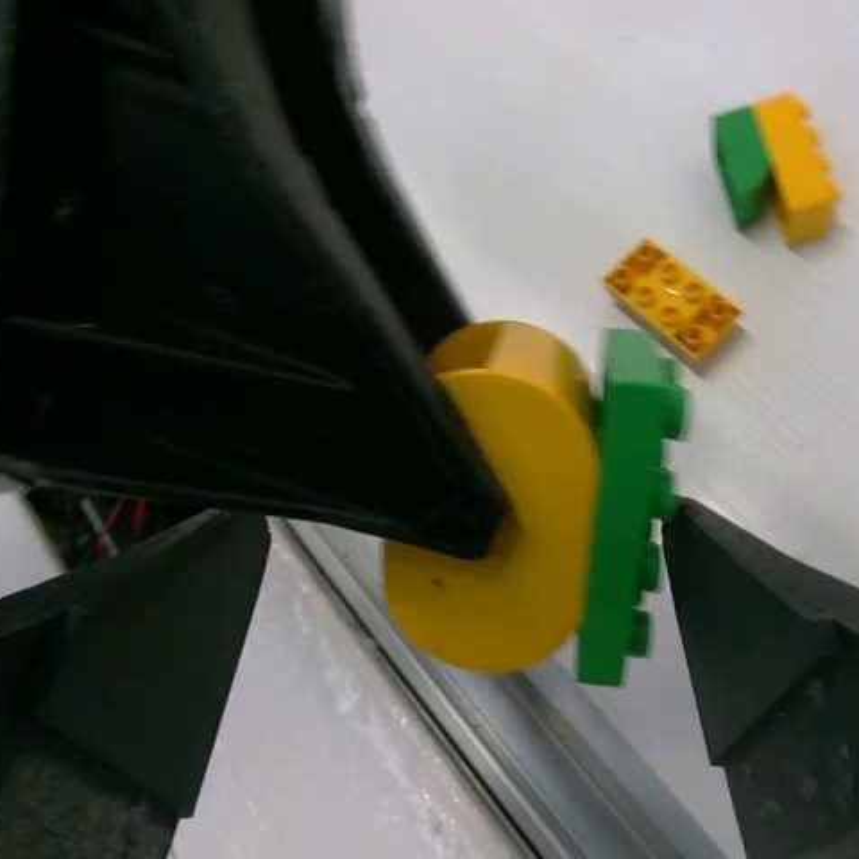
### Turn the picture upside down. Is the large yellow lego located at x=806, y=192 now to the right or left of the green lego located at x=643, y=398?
left

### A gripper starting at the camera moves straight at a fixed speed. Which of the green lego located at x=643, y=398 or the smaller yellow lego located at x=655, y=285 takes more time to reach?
the smaller yellow lego

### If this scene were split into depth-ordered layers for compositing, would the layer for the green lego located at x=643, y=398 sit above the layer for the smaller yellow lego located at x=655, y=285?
yes

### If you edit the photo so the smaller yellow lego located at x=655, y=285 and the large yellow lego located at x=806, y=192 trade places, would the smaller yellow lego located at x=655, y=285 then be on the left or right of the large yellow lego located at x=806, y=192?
right

